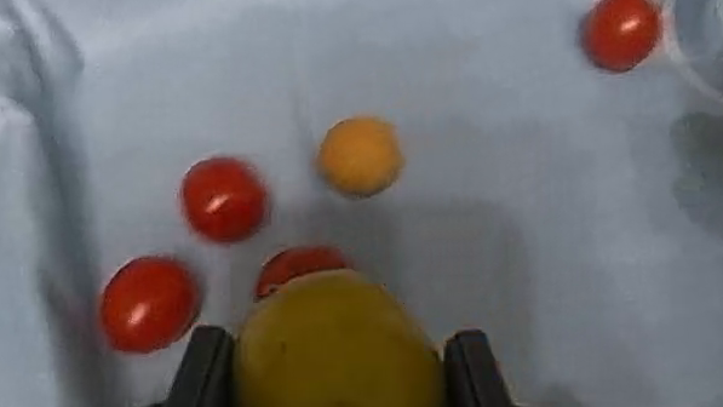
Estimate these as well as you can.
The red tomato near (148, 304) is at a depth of 0.199 meters.
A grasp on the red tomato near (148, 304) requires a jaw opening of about 0.029 meters.
